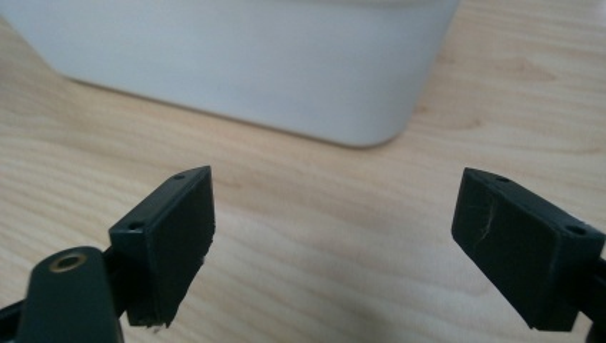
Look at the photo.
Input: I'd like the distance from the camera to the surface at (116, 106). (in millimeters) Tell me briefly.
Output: The camera sees the surface at (116, 106) at a depth of 209 millimeters.
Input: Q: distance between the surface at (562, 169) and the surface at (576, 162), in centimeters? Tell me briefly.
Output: The surface at (576, 162) lies at a distance from the surface at (562, 169) of about 1.2 centimeters.
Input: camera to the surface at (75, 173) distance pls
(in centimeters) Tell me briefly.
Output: Measured from the camera, the surface at (75, 173) is 17.8 centimeters away.
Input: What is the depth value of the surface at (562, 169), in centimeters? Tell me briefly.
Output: In camera coordinates, the surface at (562, 169) has a depth of 17.2 centimeters.
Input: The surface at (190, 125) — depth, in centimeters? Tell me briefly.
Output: Relative to the camera, the surface at (190, 125) sits at a depth of 19.8 centimeters.
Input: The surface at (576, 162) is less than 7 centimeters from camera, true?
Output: No
